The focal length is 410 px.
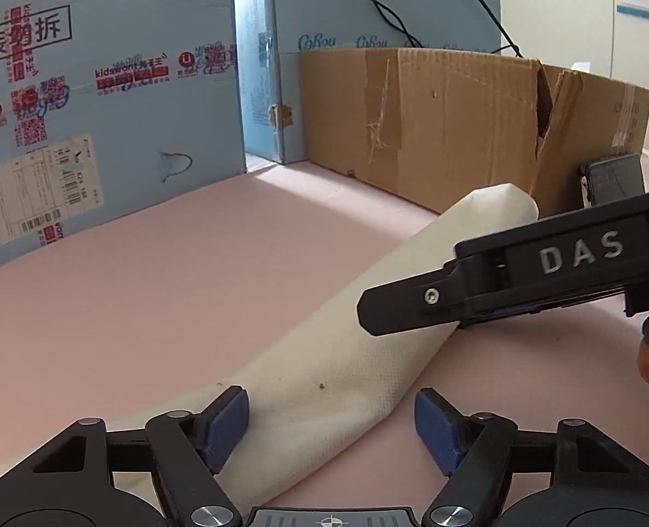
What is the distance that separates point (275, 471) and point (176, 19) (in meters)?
0.409

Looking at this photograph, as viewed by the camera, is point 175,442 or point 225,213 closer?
point 175,442

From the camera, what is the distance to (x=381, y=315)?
15.0 cm

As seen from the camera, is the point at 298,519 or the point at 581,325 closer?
the point at 298,519

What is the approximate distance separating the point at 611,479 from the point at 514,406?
0.108m

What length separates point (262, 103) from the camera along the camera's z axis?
48.6 cm

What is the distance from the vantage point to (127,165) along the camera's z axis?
369 millimetres

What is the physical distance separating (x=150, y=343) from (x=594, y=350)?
0.245m

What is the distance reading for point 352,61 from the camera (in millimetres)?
361

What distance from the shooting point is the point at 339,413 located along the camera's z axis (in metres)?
0.156

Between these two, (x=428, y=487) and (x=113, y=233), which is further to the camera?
(x=113, y=233)

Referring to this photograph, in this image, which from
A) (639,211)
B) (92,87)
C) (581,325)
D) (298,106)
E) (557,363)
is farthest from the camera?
(298,106)

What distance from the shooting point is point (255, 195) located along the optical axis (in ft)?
1.326

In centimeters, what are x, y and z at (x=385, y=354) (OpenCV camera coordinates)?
(2.6, 3.9, 17.1)

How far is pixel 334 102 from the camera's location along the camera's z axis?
0.415 m

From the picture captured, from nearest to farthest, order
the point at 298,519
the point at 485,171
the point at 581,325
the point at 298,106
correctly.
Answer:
the point at 298,519
the point at 581,325
the point at 485,171
the point at 298,106

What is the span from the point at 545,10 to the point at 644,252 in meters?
2.222

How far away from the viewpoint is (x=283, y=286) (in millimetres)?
252

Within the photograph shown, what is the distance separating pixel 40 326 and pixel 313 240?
0.684 feet

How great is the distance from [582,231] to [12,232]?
425 mm

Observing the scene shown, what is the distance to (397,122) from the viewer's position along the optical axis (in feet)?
1.122

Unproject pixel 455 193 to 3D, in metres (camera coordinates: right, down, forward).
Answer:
(0.105, -0.058, 0.316)

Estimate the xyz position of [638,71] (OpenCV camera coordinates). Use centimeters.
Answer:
(144.7, -94.3, 132.6)
